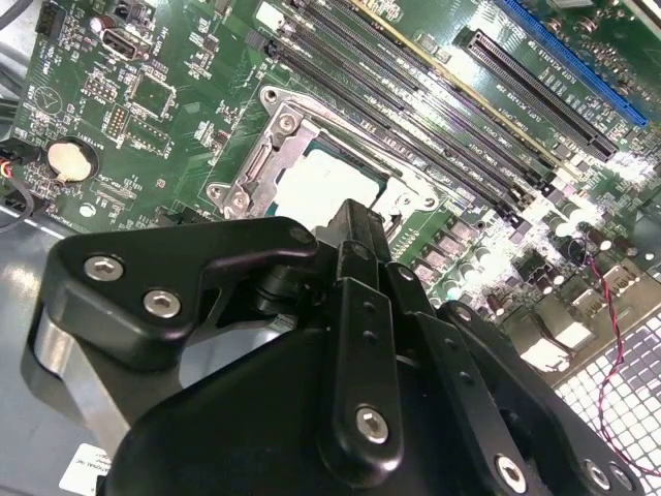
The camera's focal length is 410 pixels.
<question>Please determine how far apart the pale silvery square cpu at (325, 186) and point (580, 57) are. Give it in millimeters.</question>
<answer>Just about 121 mm.</answer>
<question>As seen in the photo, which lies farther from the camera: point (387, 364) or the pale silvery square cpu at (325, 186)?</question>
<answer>The more distant is the pale silvery square cpu at (325, 186).</answer>
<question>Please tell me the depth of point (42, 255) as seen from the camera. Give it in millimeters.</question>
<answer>It's about 202 mm away.</answer>
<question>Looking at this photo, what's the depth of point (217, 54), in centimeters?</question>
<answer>I'd say 17.9 cm.</answer>
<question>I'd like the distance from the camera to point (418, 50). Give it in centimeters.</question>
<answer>Its depth is about 17.7 cm.</answer>
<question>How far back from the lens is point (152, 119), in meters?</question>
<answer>Approximately 0.193 m.</answer>
